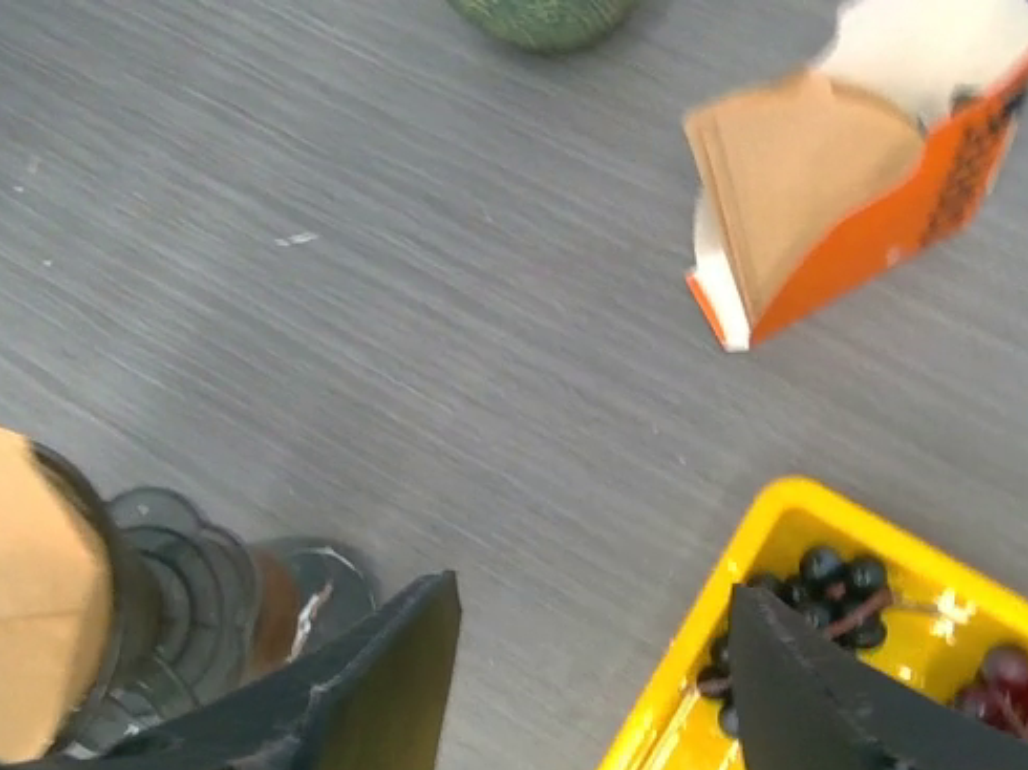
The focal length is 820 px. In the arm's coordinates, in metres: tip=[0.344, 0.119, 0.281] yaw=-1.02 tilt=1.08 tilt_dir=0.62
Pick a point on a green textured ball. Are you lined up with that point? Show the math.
Green textured ball: at (575, 32)
Going straight down, the gripper lands at: (668, 644)
Error right in the picture ≈ -0.043 m
Error up in the picture ≈ 0.307 m
Picture right, in the arm's axes = (cos(yaw), sin(yaw)) = (cos(-1.02), sin(-1.02)) = (0.523, -0.852)
Picture up, in the arm's axes = (-sin(yaw), cos(yaw)) = (0.852, 0.523)
Move = error right * picture right + error up * picture up = -0.043 * (0.523, -0.852) + 0.307 * (0.852, 0.523) = (0.239, 0.197) m
Target = tip + move = (0.344, 0.119) + (0.239, 0.197) = (0.583, 0.316) m
Distance to move = sqrt(0.239^2 + 0.197^2) = 0.310 m
Lined up (within 0.02 m)? 0.310 >= 0.02, so no
